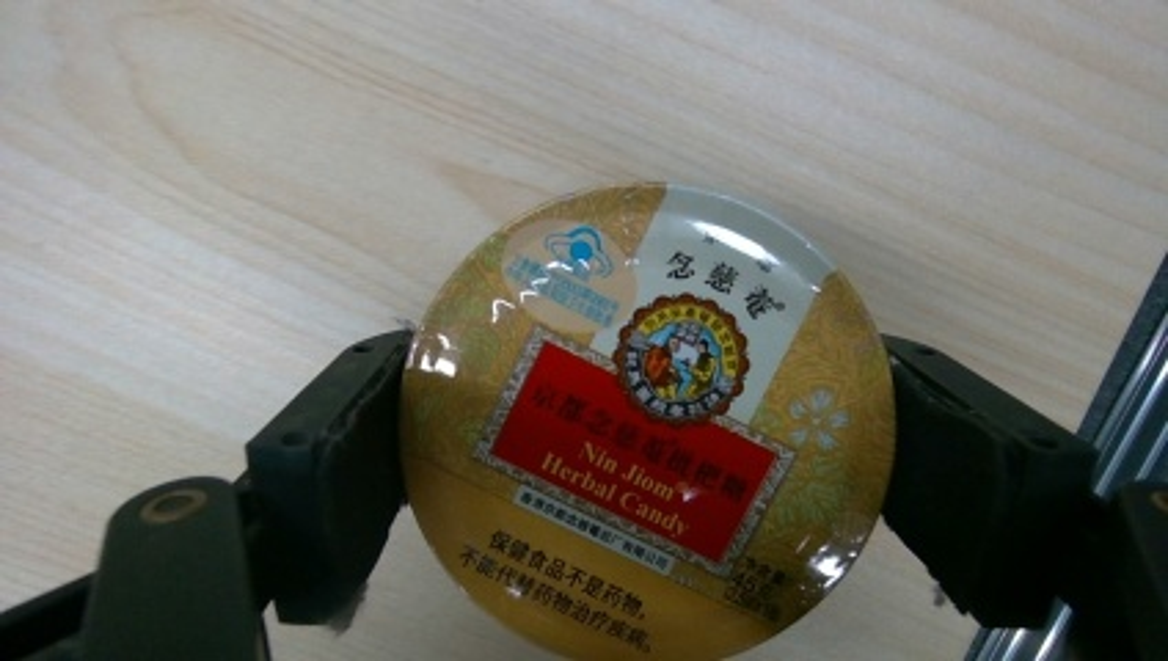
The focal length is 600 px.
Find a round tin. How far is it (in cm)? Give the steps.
Position in the image: (645, 389)
Edge pixels: (403, 421), (891, 421)
Size in the image = 891 - 403 = 488 px
Real size ≈ 6.0 cm
Depth = focal length * real size / size in the image = 600 * 6.0 / 488 = 7.4 cm
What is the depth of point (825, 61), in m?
0.120
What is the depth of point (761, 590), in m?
0.073
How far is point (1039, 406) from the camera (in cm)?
12.7
